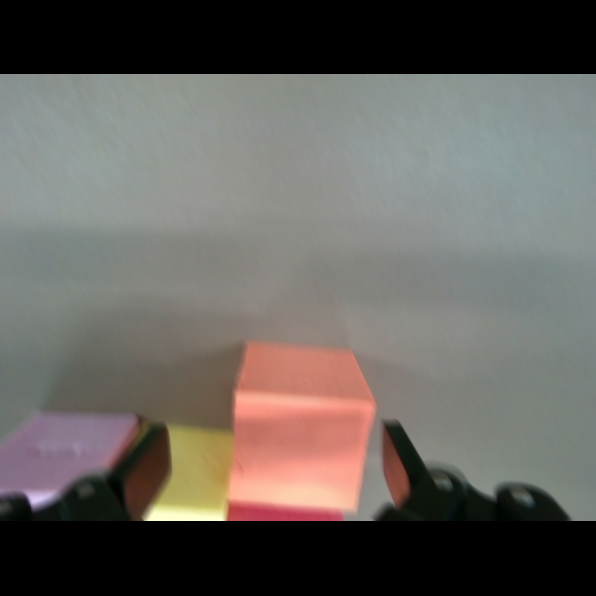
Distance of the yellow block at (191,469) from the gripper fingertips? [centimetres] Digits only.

6.0

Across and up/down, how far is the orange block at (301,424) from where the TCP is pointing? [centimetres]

1.1 to the right; 0.8 up

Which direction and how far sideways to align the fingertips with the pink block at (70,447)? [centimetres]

11.2 to the left

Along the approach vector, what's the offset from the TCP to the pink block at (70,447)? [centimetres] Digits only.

2.6

